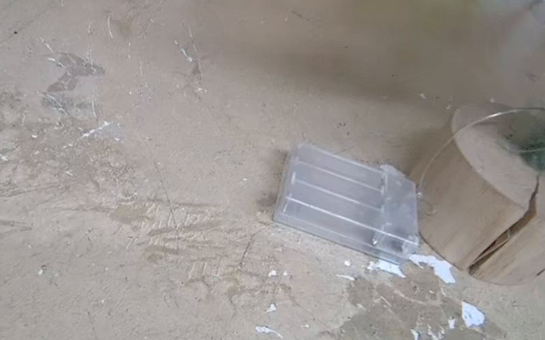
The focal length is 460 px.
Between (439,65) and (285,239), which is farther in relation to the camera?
(439,65)

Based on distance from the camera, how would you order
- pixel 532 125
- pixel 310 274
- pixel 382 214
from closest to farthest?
pixel 310 274, pixel 382 214, pixel 532 125

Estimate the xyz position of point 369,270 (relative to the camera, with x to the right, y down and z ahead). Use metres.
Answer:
(0.051, 0.053, 0.259)

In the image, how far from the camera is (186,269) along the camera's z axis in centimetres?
22.0

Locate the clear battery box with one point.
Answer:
(348, 203)

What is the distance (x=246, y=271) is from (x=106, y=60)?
178 mm

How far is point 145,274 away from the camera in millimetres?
210

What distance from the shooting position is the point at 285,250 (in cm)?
25.0

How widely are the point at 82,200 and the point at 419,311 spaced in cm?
18.5

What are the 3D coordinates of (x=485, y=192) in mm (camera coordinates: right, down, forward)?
(107, 13, 260)

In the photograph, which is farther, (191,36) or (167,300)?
(191,36)

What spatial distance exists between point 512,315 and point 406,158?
0.12m

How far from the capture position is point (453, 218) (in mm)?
275

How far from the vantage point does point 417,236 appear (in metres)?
0.26

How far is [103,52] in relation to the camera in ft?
1.06

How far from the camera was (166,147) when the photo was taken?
0.907 ft

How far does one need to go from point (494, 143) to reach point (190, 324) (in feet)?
0.63

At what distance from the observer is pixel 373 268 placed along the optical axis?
0.857 ft
